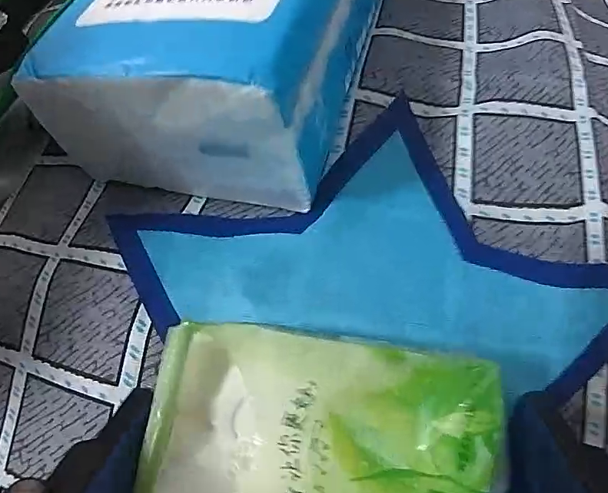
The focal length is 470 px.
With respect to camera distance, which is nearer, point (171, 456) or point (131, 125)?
point (171, 456)

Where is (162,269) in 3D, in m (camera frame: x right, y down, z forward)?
(-0.042, 0.007, 0.137)

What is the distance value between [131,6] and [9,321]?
0.353ft

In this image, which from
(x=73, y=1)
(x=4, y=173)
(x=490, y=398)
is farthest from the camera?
(x=4, y=173)

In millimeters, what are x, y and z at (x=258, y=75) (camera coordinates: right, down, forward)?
(-10, -37, 99)

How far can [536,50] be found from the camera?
6.06 inches

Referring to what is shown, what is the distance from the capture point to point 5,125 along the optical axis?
0.607ft

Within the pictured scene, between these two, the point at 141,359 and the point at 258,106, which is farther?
the point at 141,359

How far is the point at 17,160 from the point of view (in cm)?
17.4

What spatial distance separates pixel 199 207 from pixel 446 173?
79 millimetres

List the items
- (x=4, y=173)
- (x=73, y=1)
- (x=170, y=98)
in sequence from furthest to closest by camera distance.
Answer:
(x=4, y=173) > (x=73, y=1) > (x=170, y=98)

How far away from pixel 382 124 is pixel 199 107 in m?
0.070

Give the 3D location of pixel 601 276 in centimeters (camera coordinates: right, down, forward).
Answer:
(8.3, 0.8, 11.3)

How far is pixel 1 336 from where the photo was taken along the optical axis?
0.135m

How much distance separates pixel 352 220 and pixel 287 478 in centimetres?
7.8

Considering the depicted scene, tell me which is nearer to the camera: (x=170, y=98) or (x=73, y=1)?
(x=170, y=98)

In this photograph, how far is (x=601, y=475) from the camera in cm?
6.8

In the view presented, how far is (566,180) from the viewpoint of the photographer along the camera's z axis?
13.0 cm

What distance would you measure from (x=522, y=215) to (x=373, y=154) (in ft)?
0.167

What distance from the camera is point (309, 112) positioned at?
121 mm

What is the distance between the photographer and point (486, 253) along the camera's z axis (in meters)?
0.127

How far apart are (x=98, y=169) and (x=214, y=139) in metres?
0.058

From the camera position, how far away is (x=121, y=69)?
105 mm
